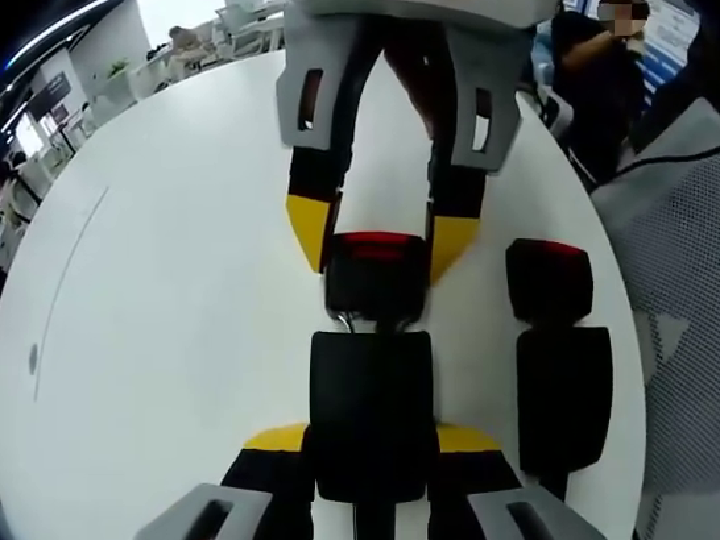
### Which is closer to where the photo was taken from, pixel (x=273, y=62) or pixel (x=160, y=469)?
pixel (x=160, y=469)

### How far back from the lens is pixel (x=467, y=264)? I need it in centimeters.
16.5

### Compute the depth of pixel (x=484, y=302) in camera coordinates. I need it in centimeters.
15.2

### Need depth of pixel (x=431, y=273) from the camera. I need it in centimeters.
14.8

